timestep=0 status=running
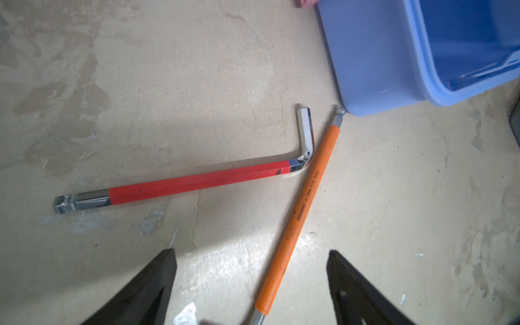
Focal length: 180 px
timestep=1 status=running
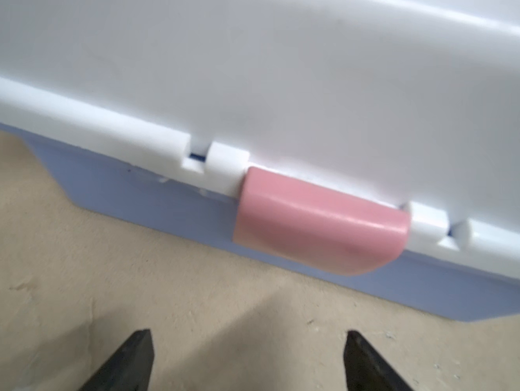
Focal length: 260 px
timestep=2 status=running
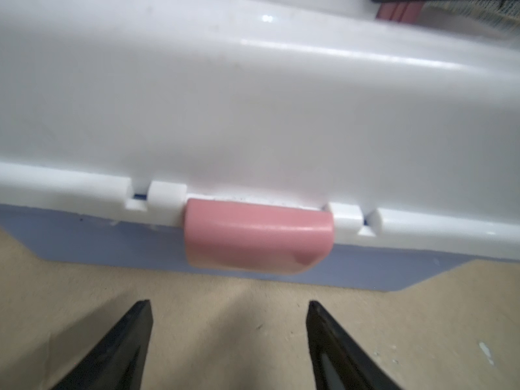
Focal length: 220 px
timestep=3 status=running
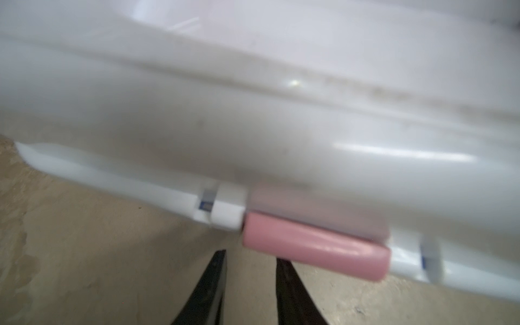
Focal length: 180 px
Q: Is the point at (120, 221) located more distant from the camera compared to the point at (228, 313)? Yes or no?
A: Yes.
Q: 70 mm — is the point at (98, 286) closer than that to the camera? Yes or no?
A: No.
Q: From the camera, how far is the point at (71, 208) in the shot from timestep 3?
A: 146 mm.
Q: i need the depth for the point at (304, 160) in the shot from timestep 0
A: 156 mm.
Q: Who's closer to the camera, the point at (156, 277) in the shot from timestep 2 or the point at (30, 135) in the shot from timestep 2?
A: The point at (30, 135) in the shot from timestep 2.
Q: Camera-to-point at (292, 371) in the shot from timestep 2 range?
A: 120 mm.
